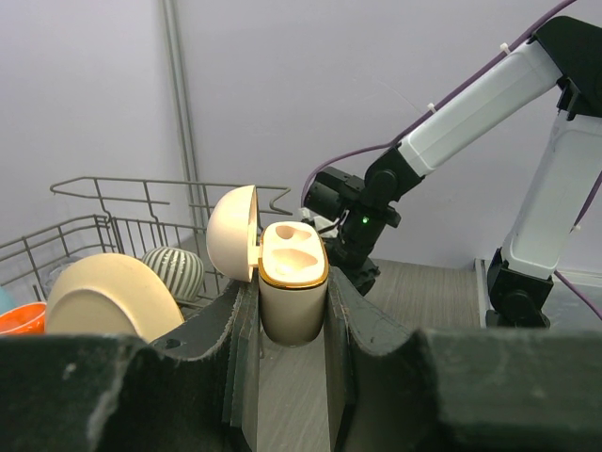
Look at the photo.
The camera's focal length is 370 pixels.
Q: Is the spot at x=103, y=163 nearer the camera than the spot at x=248, y=336 is?
[A] Yes
[B] No
A: [B]
Q: distance from camera to the case at x=293, y=283?
[A] 11.0cm
[B] 33.5cm
[C] 6.3cm
[D] 19.2cm
A: [A]
Q: Roughly how far is the spot at x=103, y=163 from the spot at x=197, y=77 in the actual scene?
[A] 47.4cm
[B] 31.9cm
A: [B]
Q: distance camera the spot at x=197, y=77
[A] 59.6cm
[B] 90.4cm
[C] 39.3cm
[D] 26.0cm
A: [B]
Q: How much deeper does the spot at x=589, y=108 sit in the image than the spot at x=262, y=320?
[A] 51.7cm
[B] 104.9cm
[C] 213.1cm
[D] 25.4cm
A: [D]
Q: Estimate the extra distance from the camera to the spot at x=182, y=119 compared with the spot at x=232, y=211.
[A] 44.9cm
[B] 82.2cm
A: [B]
